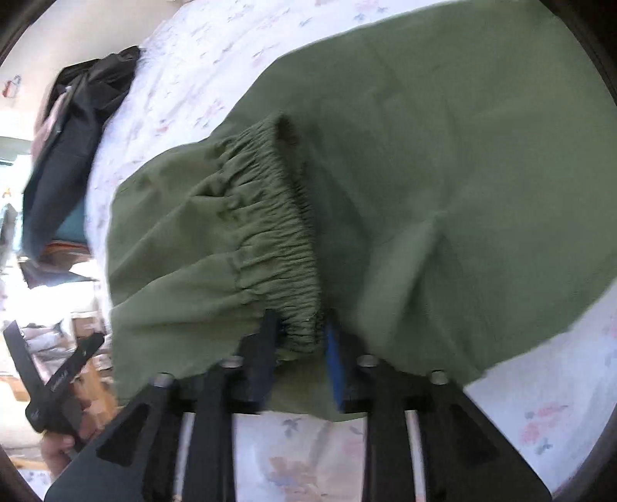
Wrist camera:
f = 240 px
From the spot at (147, 302), how far is the spot at (372, 282)? Measure in inches.
5.9

Along the viewing direction, how far away is the spot at (192, 73)? Measure in inches.
10.8

Of the spot at (137, 223) and the spot at (405, 315), which is a longer way from the camera?
spot at (137, 223)

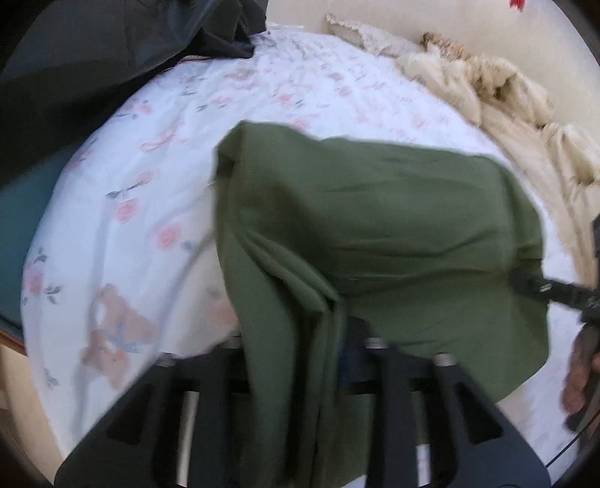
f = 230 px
From the spot at (233, 119), how far is the spot at (161, 221)? Measure in inches.
5.6

Along the viewing direction, how far away is the spot at (365, 115)? Measure in inches.
11.3

Of the spot at (161, 221) and the spot at (253, 199), which is a longer way from the camera?
spot at (161, 221)

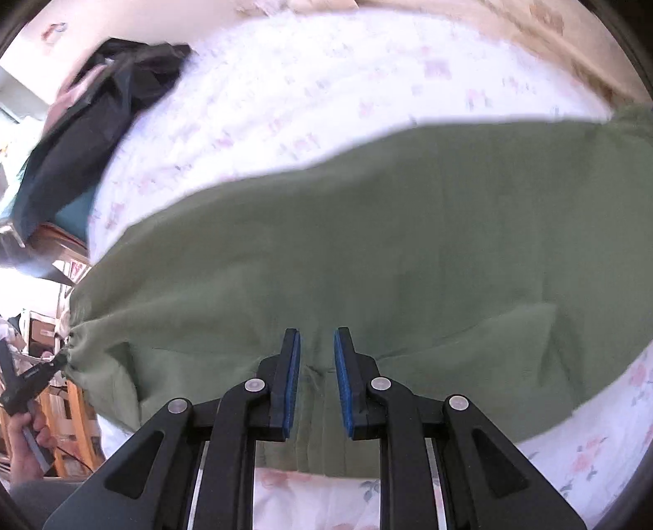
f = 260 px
From the spot at (268, 391), how far is the spot at (274, 61)? Measure in inches.
22.0

Along the viewing direction, how far away is the spot at (322, 273)? Measure in inches.
8.0

Of the spot at (458, 293) and the spot at (268, 391), which is a longer way from the camera?
spot at (458, 293)

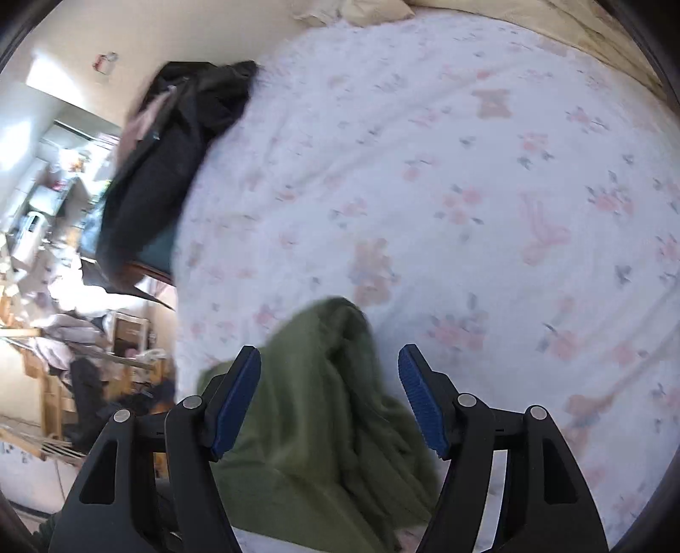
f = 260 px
From the spot at (402, 320), how far is the spot at (194, 80)? Measure in inches.
43.7

Along the viewing direction, how far away is the spot at (220, 208)? Measure in inches.
20.0

Of the spot at (248, 207) and the spot at (151, 154), which is a longer way from the camera?
spot at (151, 154)

